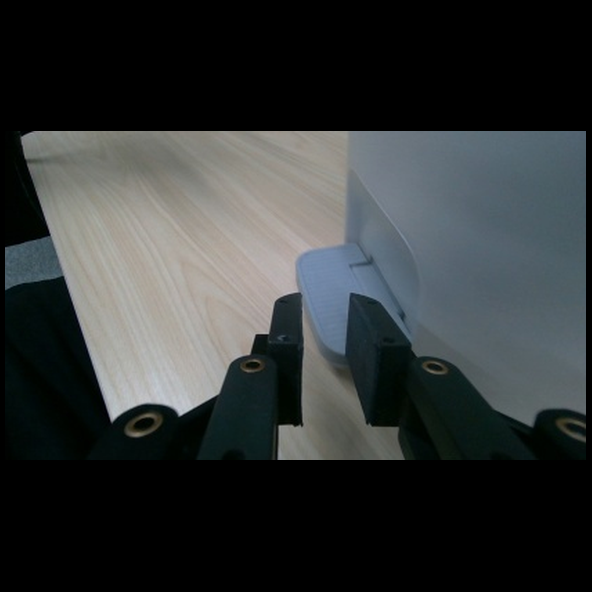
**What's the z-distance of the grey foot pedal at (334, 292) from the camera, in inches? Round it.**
6 in

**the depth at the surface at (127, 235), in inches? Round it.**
9 in

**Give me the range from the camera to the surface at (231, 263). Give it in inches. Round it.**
8 in

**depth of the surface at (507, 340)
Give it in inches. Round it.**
3 in

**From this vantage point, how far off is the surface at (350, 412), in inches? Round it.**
5 in

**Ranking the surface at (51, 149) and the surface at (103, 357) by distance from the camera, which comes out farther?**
the surface at (51, 149)

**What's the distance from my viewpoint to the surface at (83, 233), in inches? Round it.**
9 in

